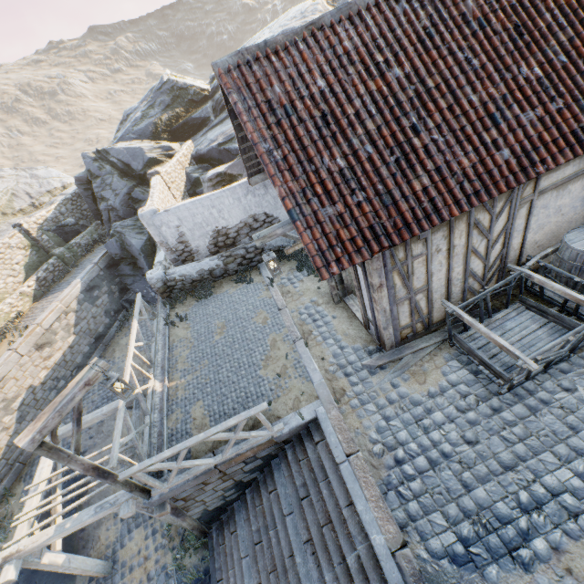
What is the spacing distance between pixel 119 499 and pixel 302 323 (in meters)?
5.89

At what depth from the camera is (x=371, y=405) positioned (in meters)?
6.05

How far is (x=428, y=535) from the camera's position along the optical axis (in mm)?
4391

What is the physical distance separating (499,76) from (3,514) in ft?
64.1

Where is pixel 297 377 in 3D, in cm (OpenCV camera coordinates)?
(14, 208, 711)

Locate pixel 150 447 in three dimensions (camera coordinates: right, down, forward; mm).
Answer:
(-3403, 3732, 7004)

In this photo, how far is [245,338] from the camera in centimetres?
866

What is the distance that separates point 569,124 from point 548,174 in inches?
32.8

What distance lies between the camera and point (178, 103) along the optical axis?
851 inches

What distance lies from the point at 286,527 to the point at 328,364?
344 centimetres

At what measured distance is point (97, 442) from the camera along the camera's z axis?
38.7 ft

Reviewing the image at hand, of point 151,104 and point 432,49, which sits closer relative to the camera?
point 432,49

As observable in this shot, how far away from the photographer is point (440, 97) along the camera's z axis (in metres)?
5.16

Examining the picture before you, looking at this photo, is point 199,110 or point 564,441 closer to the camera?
point 564,441

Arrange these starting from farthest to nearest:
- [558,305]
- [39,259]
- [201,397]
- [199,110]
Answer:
[199,110]
[39,259]
[201,397]
[558,305]

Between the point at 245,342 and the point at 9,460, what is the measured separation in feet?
38.6

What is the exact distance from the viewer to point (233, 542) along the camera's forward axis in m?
7.11

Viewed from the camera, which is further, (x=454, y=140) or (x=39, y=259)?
(x=39, y=259)

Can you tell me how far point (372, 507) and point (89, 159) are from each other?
2231cm

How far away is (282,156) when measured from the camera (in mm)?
5059

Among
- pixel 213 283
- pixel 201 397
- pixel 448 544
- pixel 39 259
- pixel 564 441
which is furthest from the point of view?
pixel 39 259

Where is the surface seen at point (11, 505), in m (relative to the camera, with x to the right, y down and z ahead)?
(-10.49, 8.00, 10.91)

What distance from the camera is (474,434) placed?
512 centimetres
